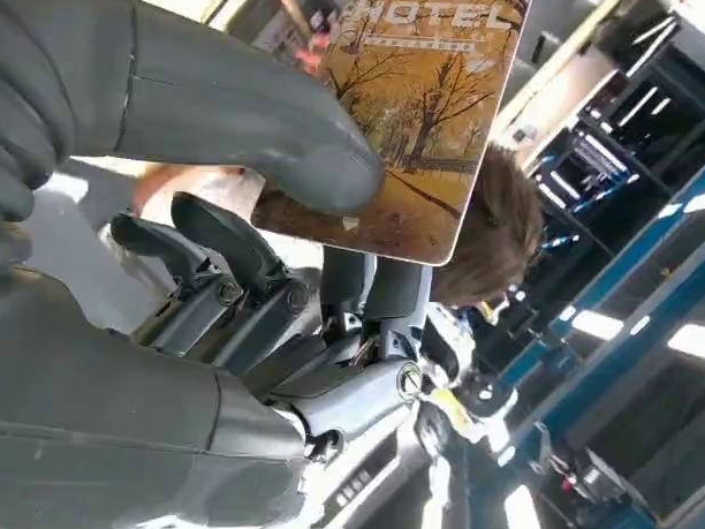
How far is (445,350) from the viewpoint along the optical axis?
188.1 cm

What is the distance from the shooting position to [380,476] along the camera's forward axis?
5459 millimetres

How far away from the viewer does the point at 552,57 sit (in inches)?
93.01

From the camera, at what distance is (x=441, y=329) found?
1.951m

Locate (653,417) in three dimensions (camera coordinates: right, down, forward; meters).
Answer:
(1.933, 0.984, 3.078)

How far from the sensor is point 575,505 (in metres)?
1.985

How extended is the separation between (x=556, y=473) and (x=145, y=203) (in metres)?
2.003

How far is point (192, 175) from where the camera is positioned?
642 millimetres

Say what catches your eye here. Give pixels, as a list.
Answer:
- card (410,116)

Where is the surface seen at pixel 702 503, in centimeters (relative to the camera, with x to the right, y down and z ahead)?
(146.0, 99.7, 198.6)

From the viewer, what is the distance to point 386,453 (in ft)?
18.529

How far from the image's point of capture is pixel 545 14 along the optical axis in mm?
2383
